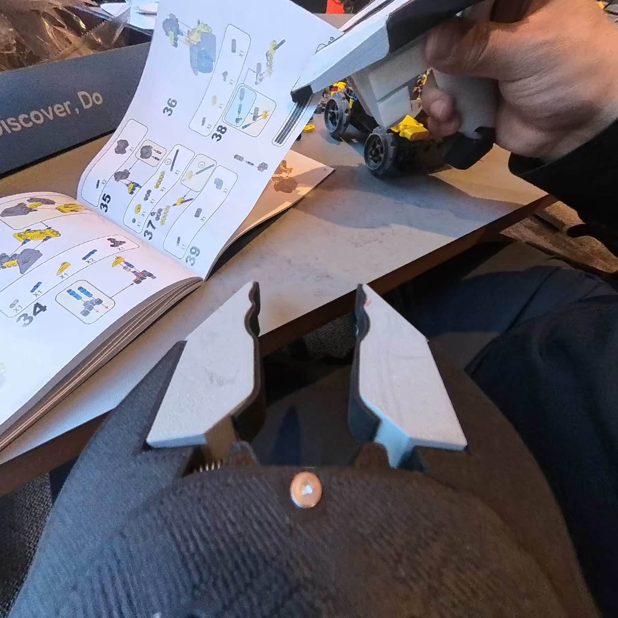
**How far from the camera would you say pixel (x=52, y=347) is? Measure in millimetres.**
118 millimeters

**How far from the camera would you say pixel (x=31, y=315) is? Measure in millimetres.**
125 millimeters

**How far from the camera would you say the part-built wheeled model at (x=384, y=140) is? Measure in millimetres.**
234 millimeters

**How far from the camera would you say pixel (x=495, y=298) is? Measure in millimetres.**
297 millimeters

